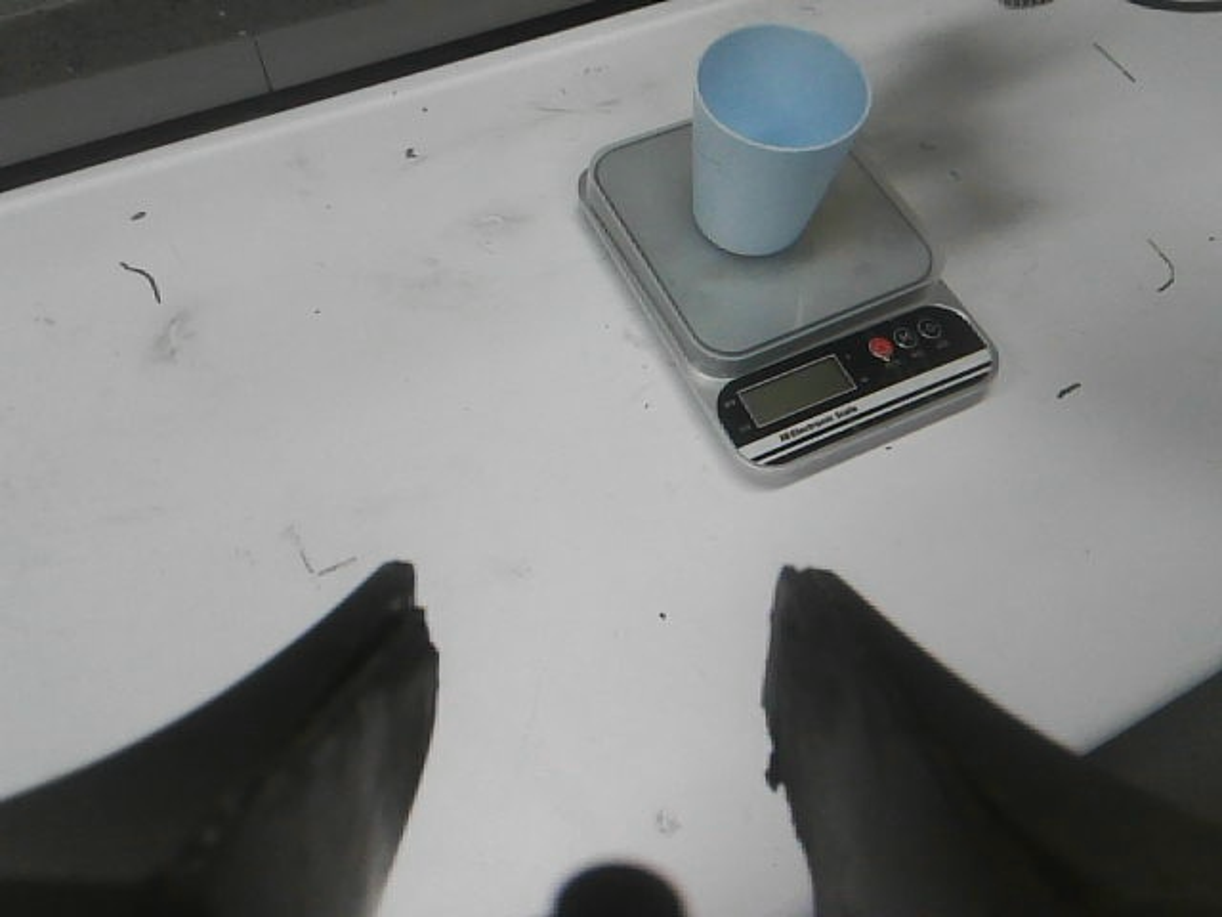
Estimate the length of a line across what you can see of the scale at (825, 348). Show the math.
Real size ≈ 14.4 cm
Opposite edges: (669, 347), (903, 206)
Apparent size = √((903 - 669)² + (347 - 206)²) = 273 px
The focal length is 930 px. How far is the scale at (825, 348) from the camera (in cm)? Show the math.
Distance from the camera = focal length × real size / apparent size = 930 × 14.4 / 273 = 49.1 cm
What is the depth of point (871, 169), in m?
0.49
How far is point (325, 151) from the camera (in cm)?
53.0
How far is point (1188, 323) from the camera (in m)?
0.50
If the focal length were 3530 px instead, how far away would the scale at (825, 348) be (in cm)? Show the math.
Distance from the camera = focal length × real size / apparent size = 3530 × 14.4 / 273 = 186.2 cm
